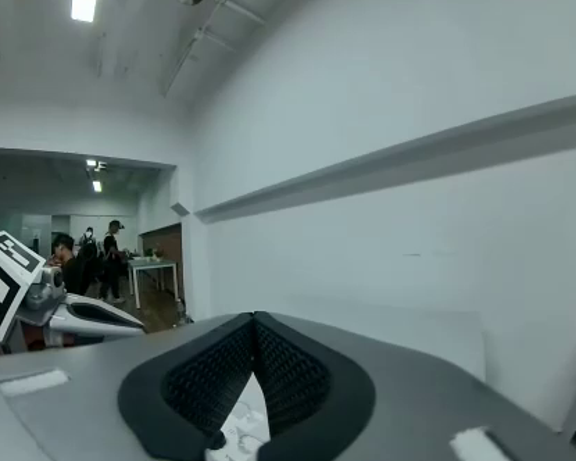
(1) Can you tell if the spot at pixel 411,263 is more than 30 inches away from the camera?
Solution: yes
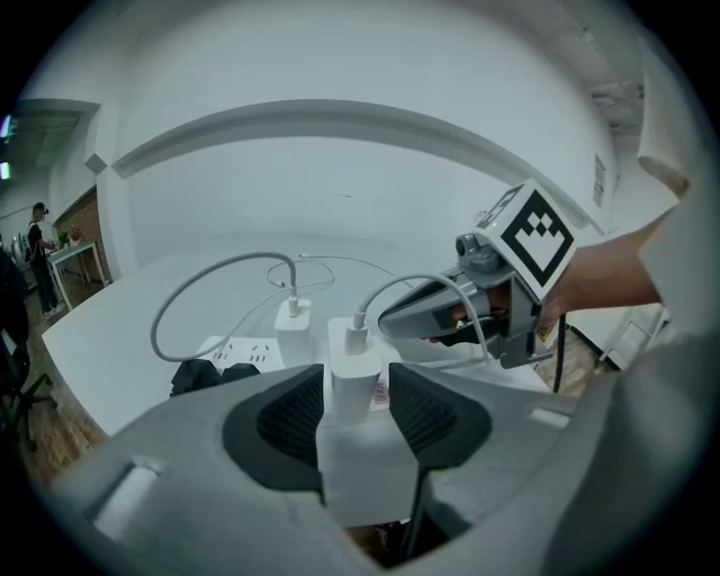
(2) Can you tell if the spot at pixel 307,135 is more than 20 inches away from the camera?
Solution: yes
